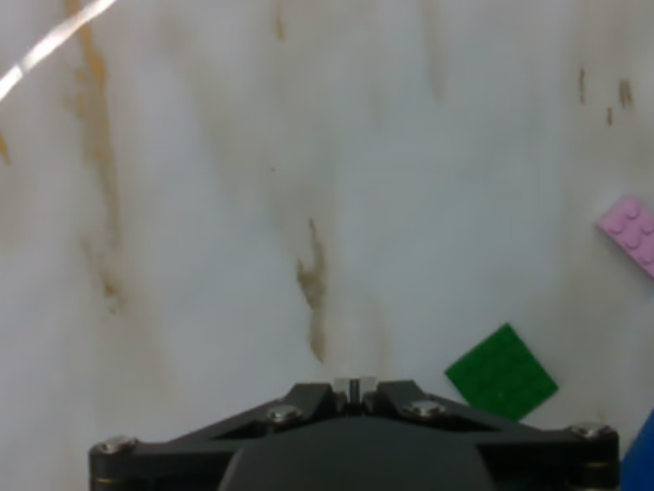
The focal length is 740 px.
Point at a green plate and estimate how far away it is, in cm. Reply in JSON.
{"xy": [502, 369], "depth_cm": 29.2}
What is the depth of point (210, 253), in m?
0.300
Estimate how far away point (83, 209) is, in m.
0.301
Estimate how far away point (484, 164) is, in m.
0.294
